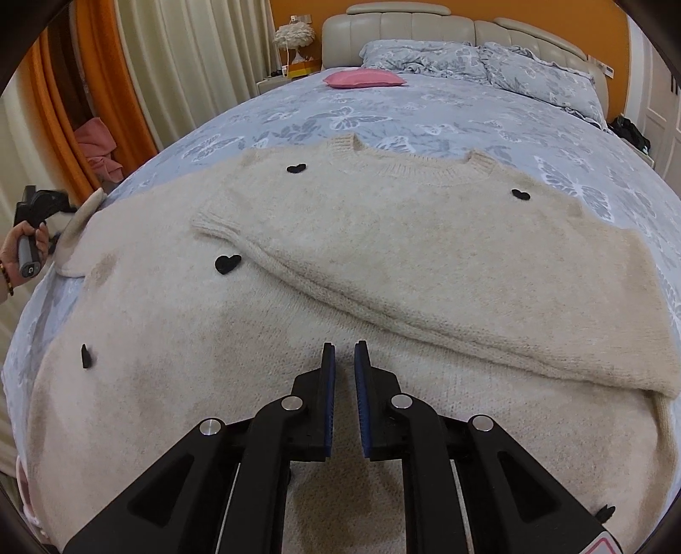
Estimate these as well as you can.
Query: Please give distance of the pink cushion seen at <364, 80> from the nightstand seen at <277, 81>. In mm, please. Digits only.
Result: 1170
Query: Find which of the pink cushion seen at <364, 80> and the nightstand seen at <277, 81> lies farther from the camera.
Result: nightstand
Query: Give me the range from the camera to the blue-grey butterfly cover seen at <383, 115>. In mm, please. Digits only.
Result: 392
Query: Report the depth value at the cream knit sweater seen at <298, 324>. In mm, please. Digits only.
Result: 136
